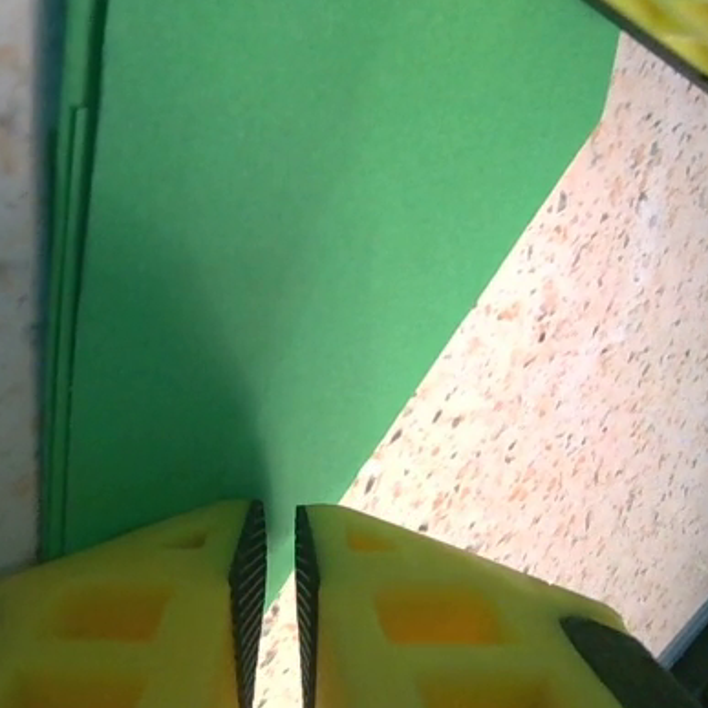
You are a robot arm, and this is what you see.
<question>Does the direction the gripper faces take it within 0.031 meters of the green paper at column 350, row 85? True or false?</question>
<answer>false</answer>
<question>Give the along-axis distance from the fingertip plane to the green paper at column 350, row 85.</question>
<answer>1.5 centimeters or so.</answer>
